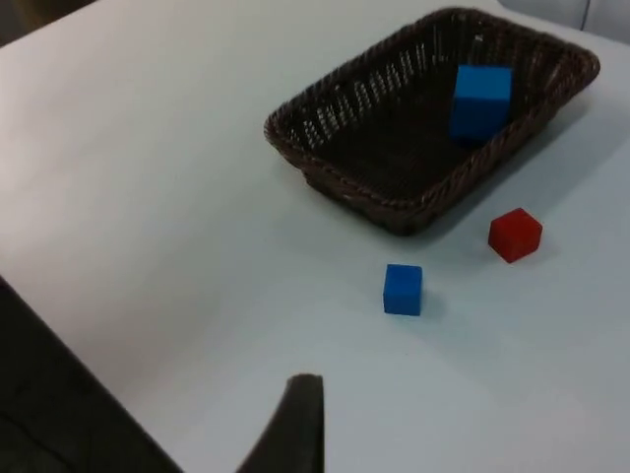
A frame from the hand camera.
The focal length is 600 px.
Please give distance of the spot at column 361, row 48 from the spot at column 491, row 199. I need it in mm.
~305 millimeters
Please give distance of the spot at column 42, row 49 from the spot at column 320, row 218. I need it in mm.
~521 millimeters
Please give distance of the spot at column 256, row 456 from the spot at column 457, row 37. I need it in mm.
~659 millimeters
